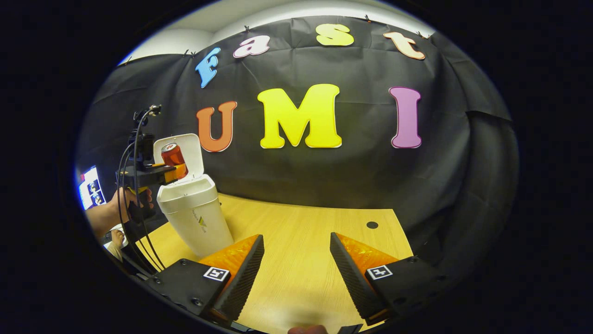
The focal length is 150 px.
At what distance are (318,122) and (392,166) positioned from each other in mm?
379

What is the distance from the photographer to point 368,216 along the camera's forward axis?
61.6 centimetres

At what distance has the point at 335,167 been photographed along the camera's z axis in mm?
609

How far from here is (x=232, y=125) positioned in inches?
26.03

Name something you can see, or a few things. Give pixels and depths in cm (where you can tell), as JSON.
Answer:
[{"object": "lit screen", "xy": [92, 187]}, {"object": "wooden table", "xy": [301, 250], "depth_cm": 45.3}, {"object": "bin", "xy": [194, 215], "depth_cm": 32.8}, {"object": "can", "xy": [173, 155]}]

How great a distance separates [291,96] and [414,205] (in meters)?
0.839

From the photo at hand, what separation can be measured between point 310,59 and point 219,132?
0.624 meters

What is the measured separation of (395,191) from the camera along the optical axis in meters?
0.577

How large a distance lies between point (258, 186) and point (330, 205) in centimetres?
38.3

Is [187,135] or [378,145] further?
[378,145]

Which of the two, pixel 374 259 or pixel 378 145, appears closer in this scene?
pixel 374 259

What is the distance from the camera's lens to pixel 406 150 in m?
0.491

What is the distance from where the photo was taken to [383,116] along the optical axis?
479 millimetres

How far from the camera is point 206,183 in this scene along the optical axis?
1.536 ft

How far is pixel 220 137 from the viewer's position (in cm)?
69.7

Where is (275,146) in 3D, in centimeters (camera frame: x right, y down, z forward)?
(-9.5, -12.3, 64.3)

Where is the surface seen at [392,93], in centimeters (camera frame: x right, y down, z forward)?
(39.0, -36.1, 43.4)
